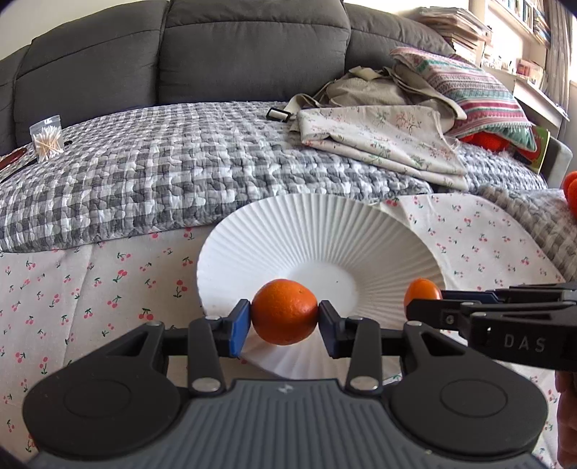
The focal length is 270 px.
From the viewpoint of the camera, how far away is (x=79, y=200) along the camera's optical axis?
264 mm

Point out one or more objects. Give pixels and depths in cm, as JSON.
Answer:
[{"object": "dark sofa", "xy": [234, 54], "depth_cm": 61.0}, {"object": "white ribbed bowl", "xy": [289, 231], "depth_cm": 27.6}, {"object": "grey checked quilt", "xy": [162, 170], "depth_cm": 30.4}, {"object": "striped pillow", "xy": [469, 87], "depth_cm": 46.5}, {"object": "cherry-print cloth", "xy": [108, 289], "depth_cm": 22.9}]

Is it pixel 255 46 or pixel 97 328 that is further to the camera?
pixel 255 46

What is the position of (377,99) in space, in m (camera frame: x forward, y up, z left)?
(0.530, 0.330, -0.213)

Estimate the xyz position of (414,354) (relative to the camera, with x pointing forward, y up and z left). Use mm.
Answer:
(71, -34, -40)

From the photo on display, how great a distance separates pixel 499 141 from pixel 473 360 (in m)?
0.789

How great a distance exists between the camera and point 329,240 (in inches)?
10.97

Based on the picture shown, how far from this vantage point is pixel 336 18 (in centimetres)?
62.8

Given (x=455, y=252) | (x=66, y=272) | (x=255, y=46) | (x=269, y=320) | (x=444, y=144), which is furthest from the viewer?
(x=255, y=46)

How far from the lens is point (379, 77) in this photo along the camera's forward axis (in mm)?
622

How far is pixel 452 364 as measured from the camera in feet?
0.198

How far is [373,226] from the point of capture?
27.7 centimetres

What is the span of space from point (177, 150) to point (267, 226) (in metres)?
0.180

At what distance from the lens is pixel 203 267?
20.7cm

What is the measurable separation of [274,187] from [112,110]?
2.078ft

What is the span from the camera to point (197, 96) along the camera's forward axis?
0.646 m

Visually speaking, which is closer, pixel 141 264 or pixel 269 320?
pixel 269 320

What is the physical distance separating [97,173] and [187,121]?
10.12 inches
